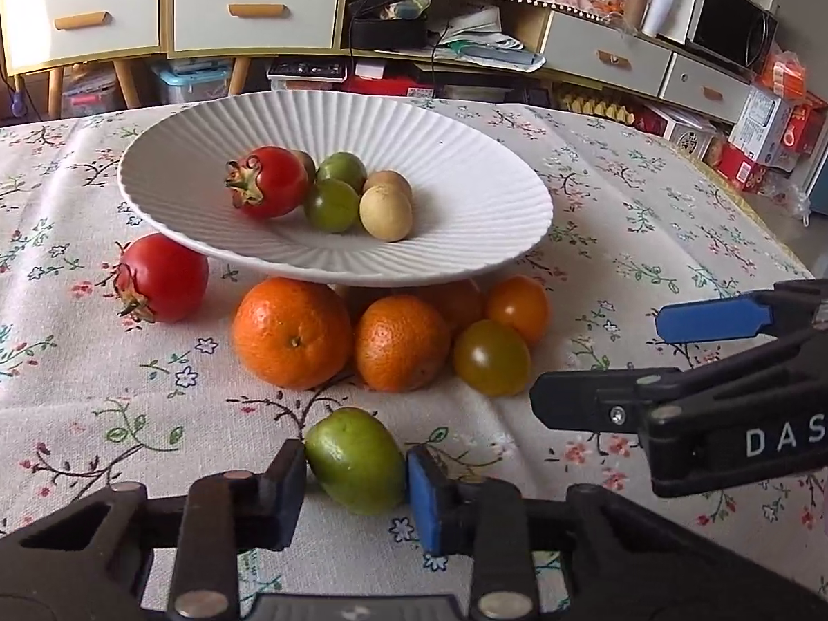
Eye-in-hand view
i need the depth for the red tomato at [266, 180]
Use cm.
Approximately 22.1 centimetres.
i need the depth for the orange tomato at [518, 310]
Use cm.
Approximately 20.3 centimetres.
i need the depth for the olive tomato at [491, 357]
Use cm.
Approximately 18.6 centimetres.
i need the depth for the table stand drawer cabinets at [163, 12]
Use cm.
Approximately 88.8 centimetres.
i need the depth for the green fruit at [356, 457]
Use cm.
Approximately 14.3 centimetres.
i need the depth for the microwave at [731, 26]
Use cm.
Approximately 106.5 centimetres.
